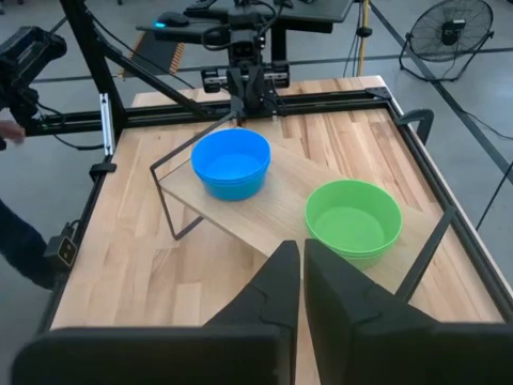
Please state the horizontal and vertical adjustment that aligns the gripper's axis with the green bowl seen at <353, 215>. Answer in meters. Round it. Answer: right 0.10 meters, down 0.14 meters
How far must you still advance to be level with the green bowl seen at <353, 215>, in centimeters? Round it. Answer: 34 centimeters
